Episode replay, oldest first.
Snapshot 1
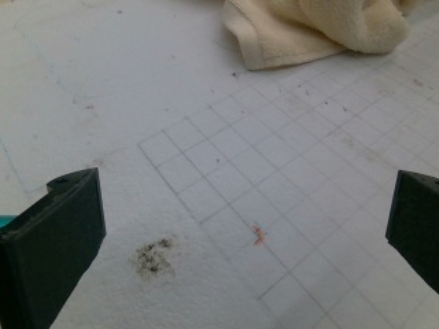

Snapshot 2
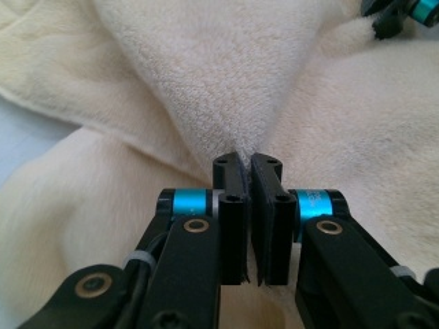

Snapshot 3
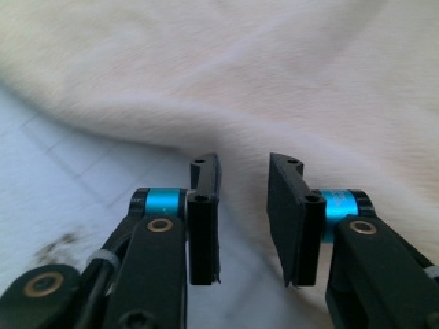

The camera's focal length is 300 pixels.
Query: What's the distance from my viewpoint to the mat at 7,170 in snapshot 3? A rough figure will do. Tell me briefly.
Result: Around 6 in.
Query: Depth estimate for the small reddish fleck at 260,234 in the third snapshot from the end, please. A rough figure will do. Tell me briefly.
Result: Roughly 6 in.
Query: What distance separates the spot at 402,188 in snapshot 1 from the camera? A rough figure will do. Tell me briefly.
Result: The spot at 402,188 in snapshot 1 sits about 4 in away.
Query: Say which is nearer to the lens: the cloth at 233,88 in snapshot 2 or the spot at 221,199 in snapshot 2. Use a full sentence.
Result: The spot at 221,199 in snapshot 2 is closer to the camera.
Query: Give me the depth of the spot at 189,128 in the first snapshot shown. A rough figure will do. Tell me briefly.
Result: Its depth is about 8 in.
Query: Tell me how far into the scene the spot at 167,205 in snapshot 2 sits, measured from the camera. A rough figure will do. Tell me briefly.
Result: Looks like 3 in.
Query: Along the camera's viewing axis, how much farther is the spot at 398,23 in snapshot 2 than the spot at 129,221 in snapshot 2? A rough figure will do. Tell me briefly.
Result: by 2 in
